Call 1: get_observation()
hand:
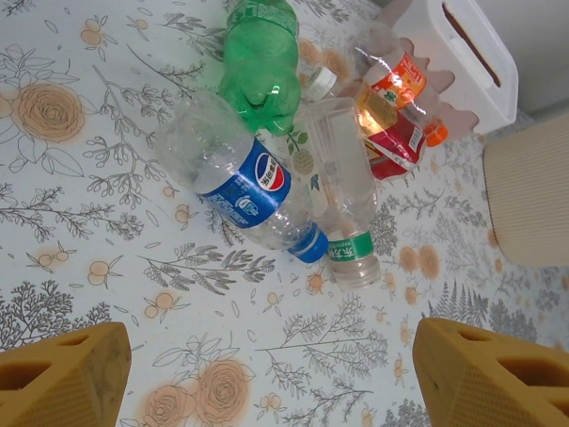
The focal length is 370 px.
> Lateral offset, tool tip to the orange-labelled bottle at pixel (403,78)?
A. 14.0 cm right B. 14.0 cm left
A
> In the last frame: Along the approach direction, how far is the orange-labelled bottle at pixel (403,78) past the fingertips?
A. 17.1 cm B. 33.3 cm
B
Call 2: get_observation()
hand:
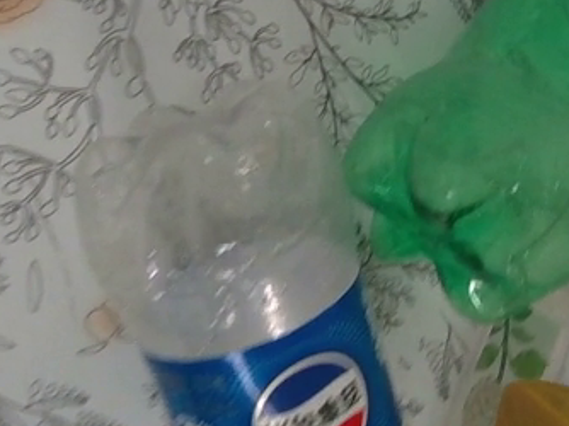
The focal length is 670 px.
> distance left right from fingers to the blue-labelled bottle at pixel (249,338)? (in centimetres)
0.4 cm right.
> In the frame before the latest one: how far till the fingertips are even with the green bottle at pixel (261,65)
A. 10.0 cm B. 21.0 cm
B
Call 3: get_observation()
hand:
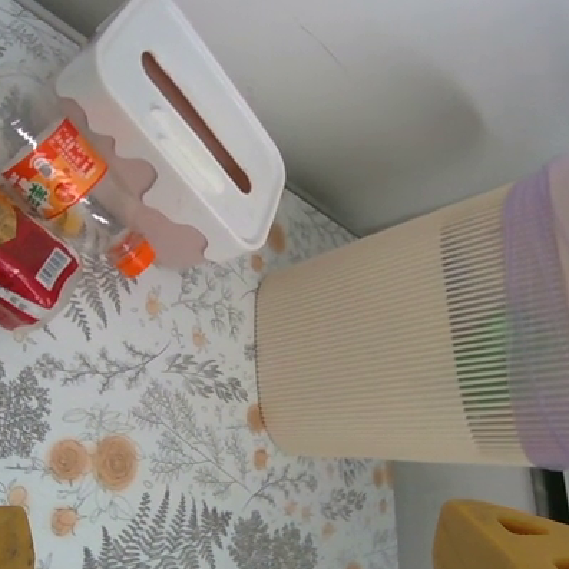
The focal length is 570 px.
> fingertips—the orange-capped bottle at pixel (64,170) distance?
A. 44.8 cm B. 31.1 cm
B
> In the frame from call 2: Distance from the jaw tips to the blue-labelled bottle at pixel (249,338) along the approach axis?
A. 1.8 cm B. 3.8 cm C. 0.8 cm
B
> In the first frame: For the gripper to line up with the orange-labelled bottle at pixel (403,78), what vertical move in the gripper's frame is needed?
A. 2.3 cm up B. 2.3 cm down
A
